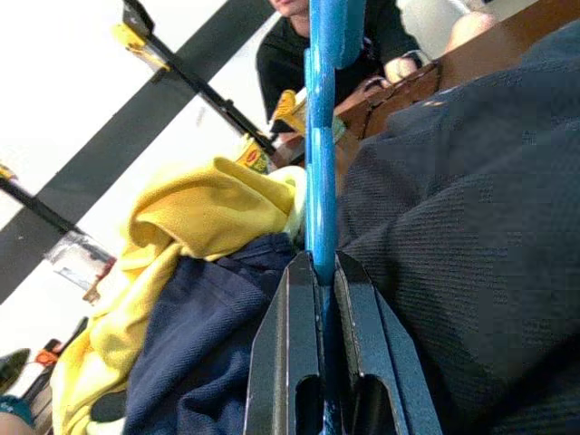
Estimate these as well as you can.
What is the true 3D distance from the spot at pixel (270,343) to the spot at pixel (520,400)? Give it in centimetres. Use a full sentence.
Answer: The vector from the spot at pixel (270,343) to the spot at pixel (520,400) has a length of 5 centimetres.
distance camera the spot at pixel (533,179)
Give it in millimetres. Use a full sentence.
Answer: Relative to the camera, the spot at pixel (533,179) sits at a depth of 84 millimetres.
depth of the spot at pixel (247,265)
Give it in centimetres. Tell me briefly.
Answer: The depth of the spot at pixel (247,265) is 20 centimetres.
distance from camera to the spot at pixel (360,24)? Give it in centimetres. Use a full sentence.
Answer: Relative to the camera, the spot at pixel (360,24) sits at a depth of 12 centimetres.
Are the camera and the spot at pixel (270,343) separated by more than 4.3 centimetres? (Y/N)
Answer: Y
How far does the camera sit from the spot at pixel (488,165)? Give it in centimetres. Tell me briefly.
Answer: The depth of the spot at pixel (488,165) is 10 centimetres.
